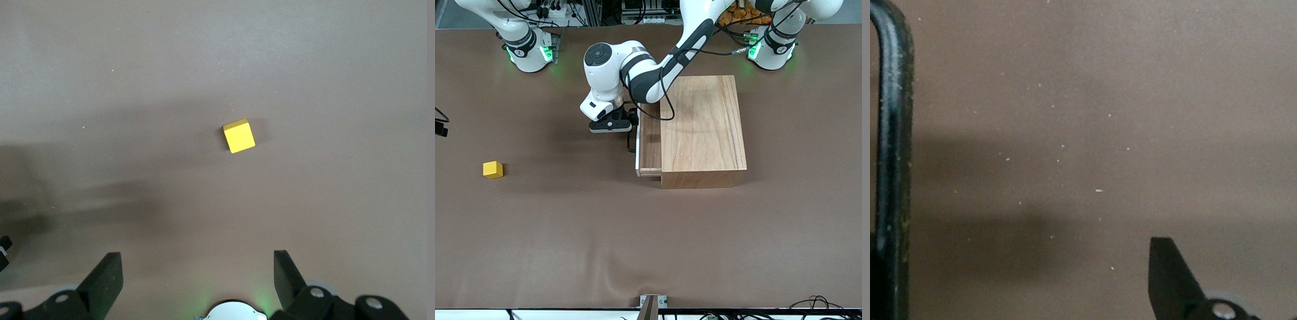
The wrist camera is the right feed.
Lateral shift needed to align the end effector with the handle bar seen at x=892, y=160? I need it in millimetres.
left 36 millimetres
